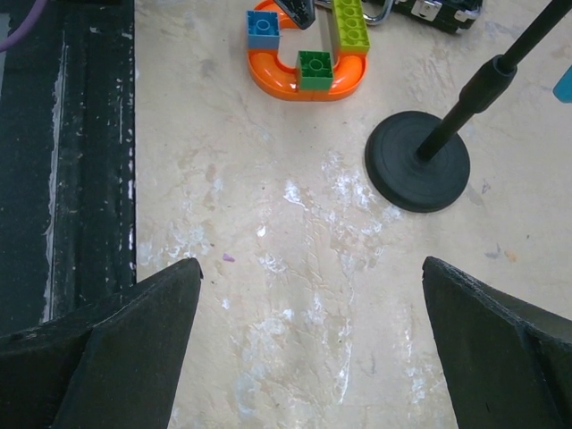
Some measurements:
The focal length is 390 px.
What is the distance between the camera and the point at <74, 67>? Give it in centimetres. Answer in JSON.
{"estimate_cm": 38}
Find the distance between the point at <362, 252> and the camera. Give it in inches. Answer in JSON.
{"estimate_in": 14}
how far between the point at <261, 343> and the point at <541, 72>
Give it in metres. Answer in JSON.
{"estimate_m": 0.46}
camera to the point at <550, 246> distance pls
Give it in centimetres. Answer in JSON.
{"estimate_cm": 38}
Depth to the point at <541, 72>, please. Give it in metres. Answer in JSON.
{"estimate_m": 0.45}
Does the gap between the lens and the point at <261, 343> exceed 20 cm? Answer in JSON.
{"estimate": true}
